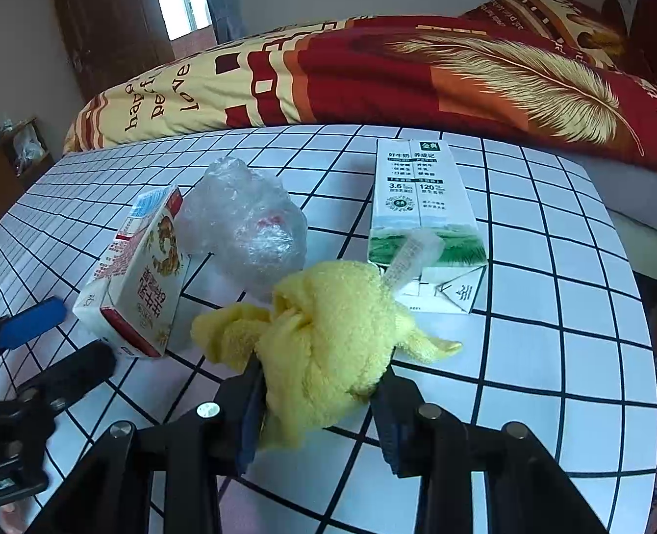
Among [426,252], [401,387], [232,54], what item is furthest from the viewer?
[232,54]

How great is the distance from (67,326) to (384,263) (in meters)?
0.25

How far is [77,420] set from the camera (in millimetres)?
119

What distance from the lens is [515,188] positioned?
208 mm

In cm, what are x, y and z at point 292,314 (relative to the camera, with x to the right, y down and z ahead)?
(-1.1, 1.5, 9.3)

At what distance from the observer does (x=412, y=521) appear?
0.266 feet

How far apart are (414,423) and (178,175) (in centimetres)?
34.1

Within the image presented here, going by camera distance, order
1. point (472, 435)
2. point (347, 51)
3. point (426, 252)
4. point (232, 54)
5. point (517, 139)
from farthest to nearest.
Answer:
1. point (232, 54)
2. point (347, 51)
3. point (517, 139)
4. point (426, 252)
5. point (472, 435)

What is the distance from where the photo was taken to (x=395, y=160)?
0.594 ft

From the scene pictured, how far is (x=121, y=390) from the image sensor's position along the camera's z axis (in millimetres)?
135

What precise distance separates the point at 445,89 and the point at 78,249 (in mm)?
439

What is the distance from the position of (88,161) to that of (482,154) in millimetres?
710

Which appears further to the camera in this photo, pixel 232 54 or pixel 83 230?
pixel 232 54

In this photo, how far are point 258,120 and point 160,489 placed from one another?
1.380 ft

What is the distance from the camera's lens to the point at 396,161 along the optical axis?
0.18 metres

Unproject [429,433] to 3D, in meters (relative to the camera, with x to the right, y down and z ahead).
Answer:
(0.027, 0.043, 0.066)

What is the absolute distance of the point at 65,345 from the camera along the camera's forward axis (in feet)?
0.53

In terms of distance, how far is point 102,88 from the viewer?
1469mm

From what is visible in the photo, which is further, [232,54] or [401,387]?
[232,54]

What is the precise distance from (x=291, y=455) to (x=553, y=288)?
16.6 cm

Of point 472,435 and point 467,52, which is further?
point 467,52

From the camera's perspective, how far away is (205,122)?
0.41 metres

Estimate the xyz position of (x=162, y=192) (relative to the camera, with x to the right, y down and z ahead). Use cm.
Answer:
(-11.4, -5.3, 18.1)
